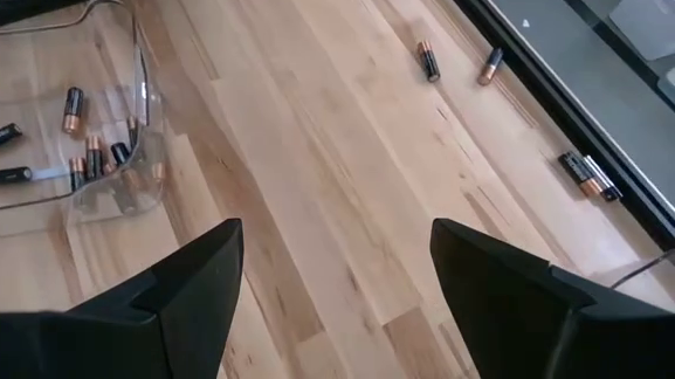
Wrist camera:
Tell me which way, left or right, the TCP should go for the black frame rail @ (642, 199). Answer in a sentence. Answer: Horizontally, the black frame rail @ (642, 199) is offset from the gripper to the right.
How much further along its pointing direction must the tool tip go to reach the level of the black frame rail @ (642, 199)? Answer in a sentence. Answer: The gripper's remaining advance to be level with the black frame rail @ (642, 199) is 23.1 cm.
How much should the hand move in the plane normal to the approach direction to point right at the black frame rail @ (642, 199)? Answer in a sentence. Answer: The sideways and vertical offset from the gripper's axis to the black frame rail @ (642, 199) is 30.9 cm to the right and 9.8 cm down.
